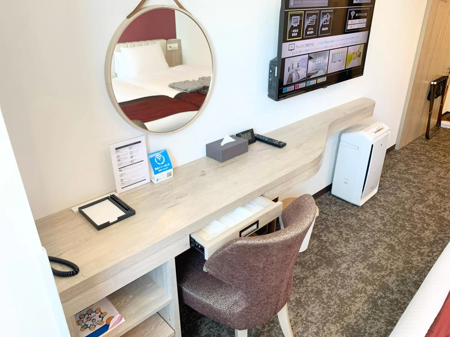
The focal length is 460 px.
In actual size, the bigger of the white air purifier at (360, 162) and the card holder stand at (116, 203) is the white air purifier.
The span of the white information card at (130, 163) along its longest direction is 0.21 metres.
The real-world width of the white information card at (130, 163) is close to 0.14 metres.
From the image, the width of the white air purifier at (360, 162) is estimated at 0.32 metres.
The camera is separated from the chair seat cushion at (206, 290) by 1.83 metres.
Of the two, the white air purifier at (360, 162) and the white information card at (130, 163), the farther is the white air purifier.
